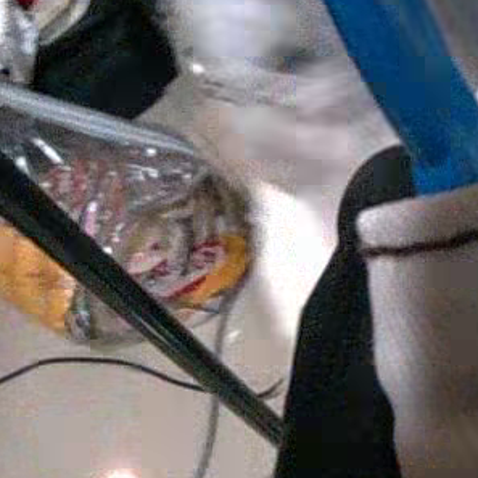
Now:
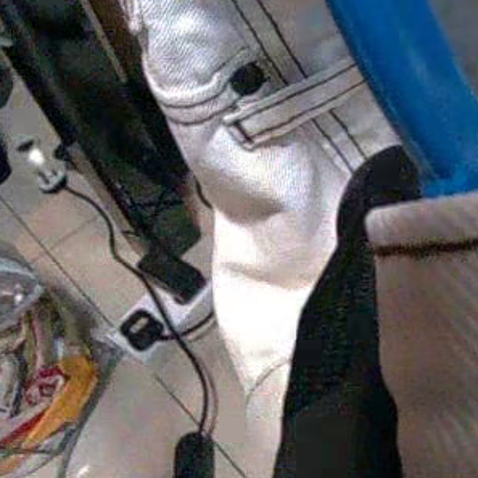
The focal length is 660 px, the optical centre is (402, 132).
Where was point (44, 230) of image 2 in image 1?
[205, 126]
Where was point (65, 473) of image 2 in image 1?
[222, 333]
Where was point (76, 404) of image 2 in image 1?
[232, 274]
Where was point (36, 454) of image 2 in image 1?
[200, 311]
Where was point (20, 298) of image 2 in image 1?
[188, 176]
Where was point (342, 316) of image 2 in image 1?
on the gripper
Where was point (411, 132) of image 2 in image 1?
on the gripper
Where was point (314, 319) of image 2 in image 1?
on the gripper
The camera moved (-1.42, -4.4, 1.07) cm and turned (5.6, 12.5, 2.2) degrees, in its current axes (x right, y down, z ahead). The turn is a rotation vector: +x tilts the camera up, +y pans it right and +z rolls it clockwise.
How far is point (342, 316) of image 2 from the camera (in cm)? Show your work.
In image 1: it moves with the camera, so can't triangulate
Depth by eye ~ 7.0 cm
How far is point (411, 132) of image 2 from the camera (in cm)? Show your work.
In image 1: it moves with the camera, so can't triangulate
Depth by eye ~ 6.0 cm
